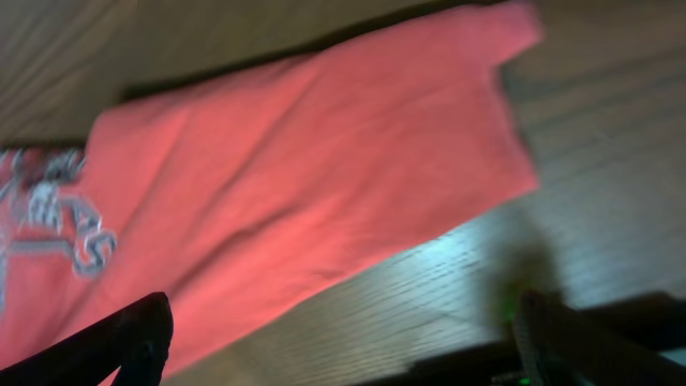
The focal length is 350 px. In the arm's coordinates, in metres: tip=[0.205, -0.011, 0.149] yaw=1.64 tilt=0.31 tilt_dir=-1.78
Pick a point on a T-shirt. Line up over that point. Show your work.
T-shirt: pixel (265, 177)
Where the gripper would land: (408, 170)
Offset right in the picture ≈ -0.109 m
Offset up in the picture ≈ -0.016 m
Picture right, in the arm's axes = (cos(yaw), sin(yaw)) = (cos(1.64), sin(1.64)) = (-0.069, 0.998)
Picture up, in the arm's axes = (-sin(yaw), cos(yaw)) = (-0.998, -0.069)
Move = offset right · picture right + offset up · picture up = -0.109 · (-0.069, 0.998) + (-0.016) · (-0.998, -0.069) = (0.023, -0.108) m
Goal = tip + move = (0.205, -0.011) + (0.023, -0.108) = (0.228, -0.119) m
Length of the move = √(0.023² + (-0.108)²) = 0.110 m
Lined up to begin with (within 0.02 m)? 0.110 ≥ 0.02, so no
